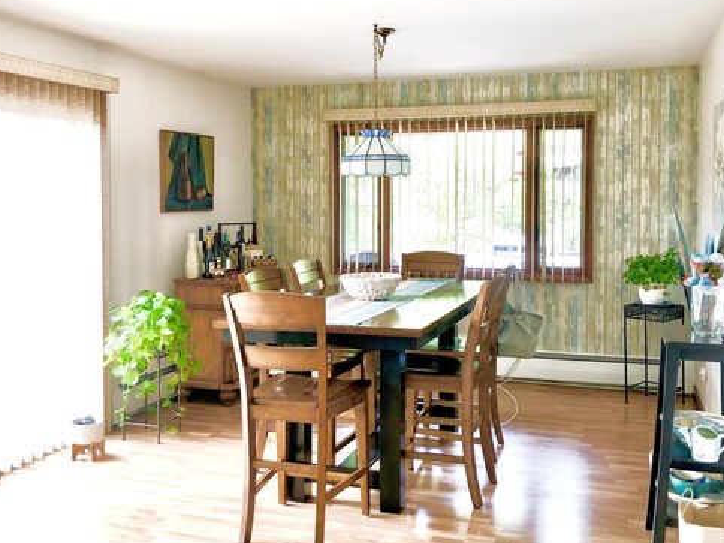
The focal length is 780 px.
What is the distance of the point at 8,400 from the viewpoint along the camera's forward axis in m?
4.16

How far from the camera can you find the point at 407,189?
21.0ft

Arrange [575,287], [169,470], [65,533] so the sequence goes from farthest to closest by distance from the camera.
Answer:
[575,287] > [169,470] > [65,533]

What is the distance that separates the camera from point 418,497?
3761 millimetres

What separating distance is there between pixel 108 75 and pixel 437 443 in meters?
3.02

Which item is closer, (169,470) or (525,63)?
(169,470)

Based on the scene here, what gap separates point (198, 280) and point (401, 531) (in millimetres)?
2704

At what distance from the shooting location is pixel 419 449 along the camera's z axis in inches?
178

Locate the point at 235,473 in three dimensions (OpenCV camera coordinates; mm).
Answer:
(-656, 1046, 4116)

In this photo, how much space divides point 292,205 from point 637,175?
9.33 feet

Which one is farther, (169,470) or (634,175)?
(634,175)

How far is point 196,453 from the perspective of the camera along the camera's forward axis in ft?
14.6

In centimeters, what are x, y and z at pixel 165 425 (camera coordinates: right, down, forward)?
(-125, 98, 504)

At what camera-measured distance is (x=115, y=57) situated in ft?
16.3

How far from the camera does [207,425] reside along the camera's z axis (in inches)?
198

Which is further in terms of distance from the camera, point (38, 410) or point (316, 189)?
point (316, 189)

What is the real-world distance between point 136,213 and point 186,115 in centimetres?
97

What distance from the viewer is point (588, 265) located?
597 centimetres

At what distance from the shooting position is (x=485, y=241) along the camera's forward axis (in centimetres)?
620

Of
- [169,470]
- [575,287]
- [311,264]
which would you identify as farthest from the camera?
[575,287]

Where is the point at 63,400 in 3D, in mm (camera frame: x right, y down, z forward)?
(-1720, 739, 4568)

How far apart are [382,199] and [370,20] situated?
2436 mm

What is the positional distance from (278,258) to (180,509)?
11.3ft
